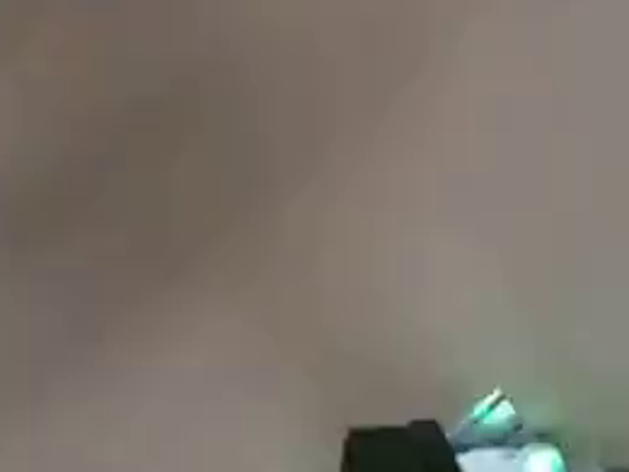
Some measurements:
Query: Is the distance from the camera to pixel (30,383) smaller than the distance from the camera to pixel (555,219)?
(1) No (2) Yes
Result: (2) Yes
Query: If you measured from the camera, would pixel (531,265) or pixel (289,122) be closer?
(1) pixel (531,265) (2) pixel (289,122)
Result: (2) pixel (289,122)
Query: distance camera pixel (97,429)
(1) 31.6 centimetres (2) 120.7 centimetres (3) 61.7 centimetres
Result: (3) 61.7 centimetres
Query: Tell me how far it is between pixel (97,429) and pixel (555,219).
(1) 20.1 centimetres (2) 35.5 centimetres
Result: (2) 35.5 centimetres
Query: How far does pixel (291,182) lie from the point of view of this shot?
(1) 59.7 centimetres (2) 35.1 centimetres
Result: (1) 59.7 centimetres
Query: What's the depth to pixel (185,405)?
(1) 63.8 centimetres (2) 41.0 centimetres
Result: (1) 63.8 centimetres
Query: What distance is there between pixel (185,405) and pixel (289,122)?
(1) 20.6 centimetres (2) 10.6 centimetres (3) 5.4 centimetres
Result: (1) 20.6 centimetres
